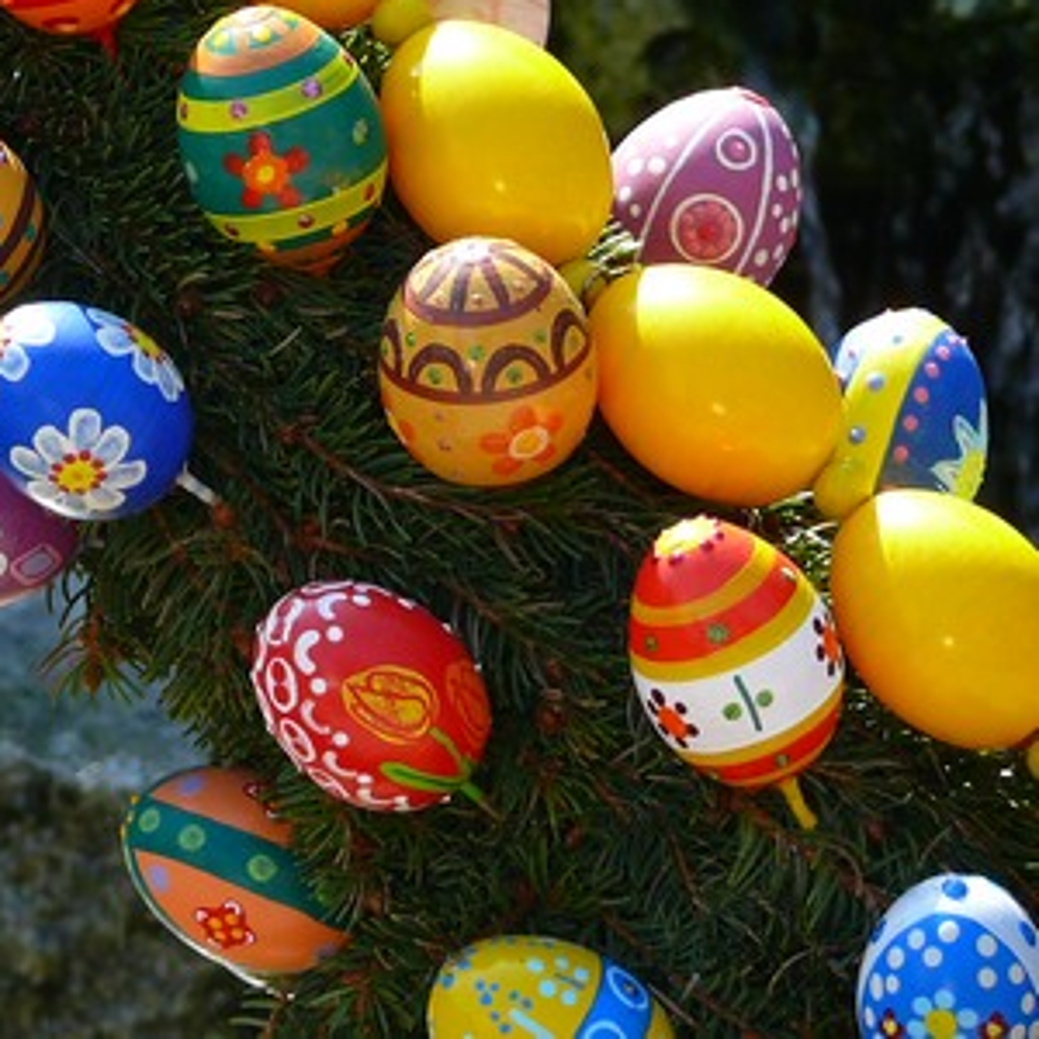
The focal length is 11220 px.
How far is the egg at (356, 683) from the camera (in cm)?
229.0
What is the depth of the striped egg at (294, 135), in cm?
240.0
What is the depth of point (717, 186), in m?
2.439
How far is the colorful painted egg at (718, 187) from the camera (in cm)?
246.0
